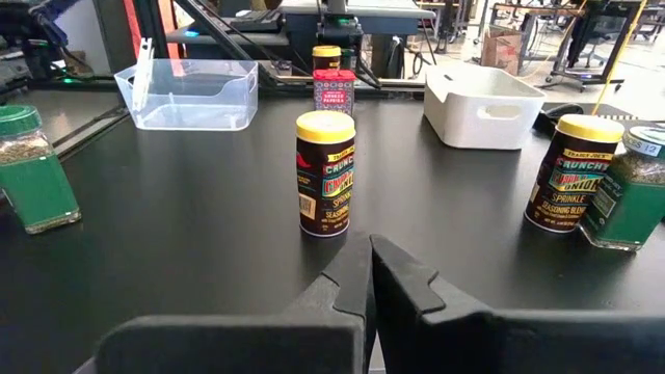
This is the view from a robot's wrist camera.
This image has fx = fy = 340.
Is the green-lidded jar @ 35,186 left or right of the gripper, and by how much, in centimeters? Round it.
Left by 28 centimeters
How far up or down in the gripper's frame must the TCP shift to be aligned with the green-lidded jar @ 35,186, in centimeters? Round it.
Down by 5 centimeters
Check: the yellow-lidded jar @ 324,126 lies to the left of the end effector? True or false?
True
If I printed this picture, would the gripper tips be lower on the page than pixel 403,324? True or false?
False
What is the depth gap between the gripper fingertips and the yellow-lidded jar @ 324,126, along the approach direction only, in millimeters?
About 181 millimeters
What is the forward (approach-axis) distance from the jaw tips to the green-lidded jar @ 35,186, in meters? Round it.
About 0.19 meters
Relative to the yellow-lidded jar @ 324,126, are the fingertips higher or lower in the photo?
Lower
